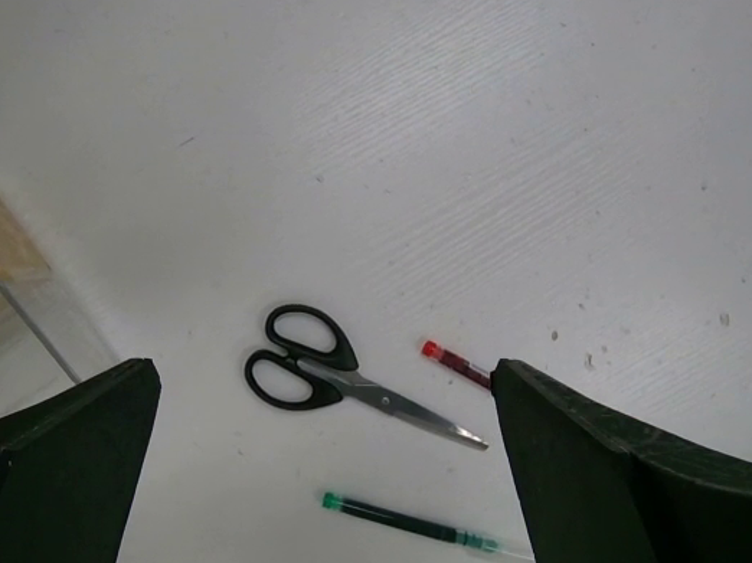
The along-axis distance from the fingertips to the red pen at column 450, row 359 works out to eleven centimetres.
Compared with the jaws, the red pen at column 450, row 359 is off to the right.
